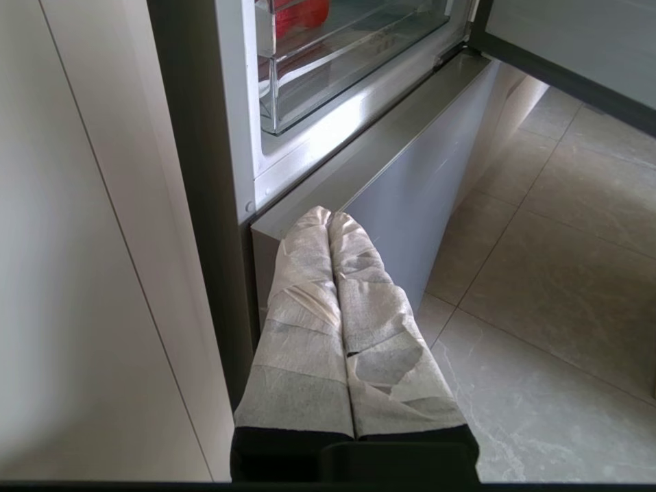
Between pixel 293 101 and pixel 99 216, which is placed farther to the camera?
pixel 293 101

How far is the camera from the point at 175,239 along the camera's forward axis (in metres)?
0.376

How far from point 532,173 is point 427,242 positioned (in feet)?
3.942

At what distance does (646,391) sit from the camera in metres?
1.247

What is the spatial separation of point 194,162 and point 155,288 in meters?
0.116

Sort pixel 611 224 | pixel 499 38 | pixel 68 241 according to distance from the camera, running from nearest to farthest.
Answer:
pixel 68 241 → pixel 499 38 → pixel 611 224

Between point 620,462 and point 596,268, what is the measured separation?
646 millimetres

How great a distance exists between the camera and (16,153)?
0.227 m

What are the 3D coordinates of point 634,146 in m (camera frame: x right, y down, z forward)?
(1.325, -0.431, 2.067)

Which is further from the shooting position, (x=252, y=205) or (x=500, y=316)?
(x=500, y=316)

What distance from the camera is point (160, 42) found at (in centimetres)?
30.7

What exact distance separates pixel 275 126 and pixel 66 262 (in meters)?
0.232

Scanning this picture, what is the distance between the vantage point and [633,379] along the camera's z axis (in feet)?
4.158

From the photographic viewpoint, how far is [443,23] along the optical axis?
71.0cm

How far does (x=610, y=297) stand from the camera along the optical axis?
1.464 metres

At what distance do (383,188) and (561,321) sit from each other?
110.0 cm

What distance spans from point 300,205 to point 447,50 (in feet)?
1.481

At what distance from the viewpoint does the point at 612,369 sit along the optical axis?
1.287 m

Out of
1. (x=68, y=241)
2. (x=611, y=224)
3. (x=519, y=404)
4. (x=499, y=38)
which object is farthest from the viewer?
(x=611, y=224)

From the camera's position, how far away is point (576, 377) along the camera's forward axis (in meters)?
1.265

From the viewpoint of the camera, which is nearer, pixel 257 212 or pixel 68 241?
pixel 68 241

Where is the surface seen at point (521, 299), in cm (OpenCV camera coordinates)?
(59.4, 16.7, 144.0)

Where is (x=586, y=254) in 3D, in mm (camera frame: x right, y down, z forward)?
(872, 29, 1596)
